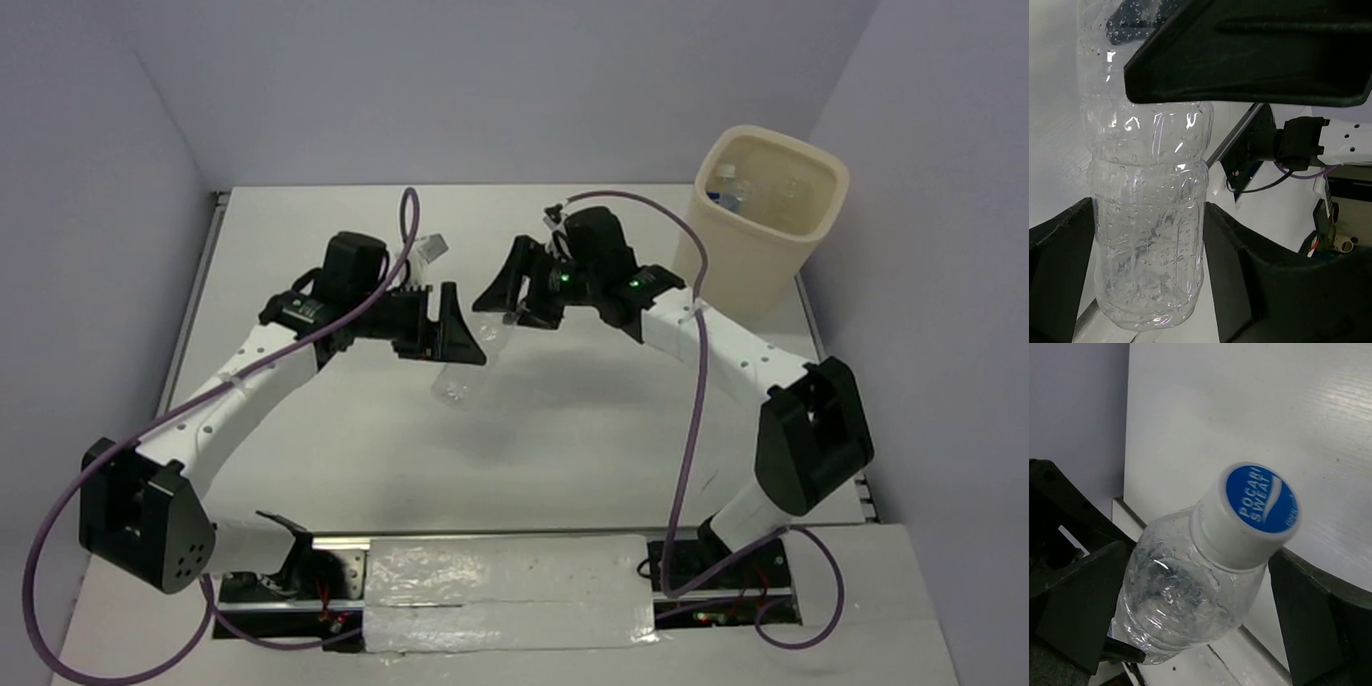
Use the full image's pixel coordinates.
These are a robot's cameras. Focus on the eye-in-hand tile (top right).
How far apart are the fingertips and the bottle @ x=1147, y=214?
5 mm

